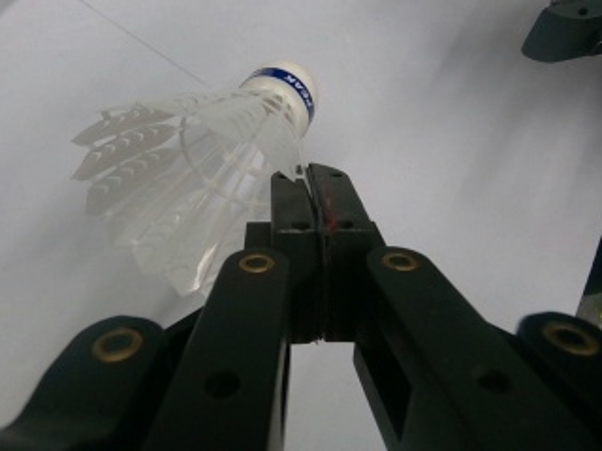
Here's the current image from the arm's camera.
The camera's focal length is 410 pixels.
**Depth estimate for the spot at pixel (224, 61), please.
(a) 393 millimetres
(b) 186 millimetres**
(b)

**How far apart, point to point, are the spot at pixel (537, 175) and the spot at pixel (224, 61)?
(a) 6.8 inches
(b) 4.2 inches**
(a)

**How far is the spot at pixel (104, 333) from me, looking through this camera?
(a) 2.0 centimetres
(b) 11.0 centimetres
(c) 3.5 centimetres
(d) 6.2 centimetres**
(d)

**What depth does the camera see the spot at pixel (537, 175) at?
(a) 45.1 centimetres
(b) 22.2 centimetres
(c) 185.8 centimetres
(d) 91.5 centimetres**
(b)

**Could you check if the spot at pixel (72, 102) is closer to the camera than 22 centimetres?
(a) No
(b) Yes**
(b)

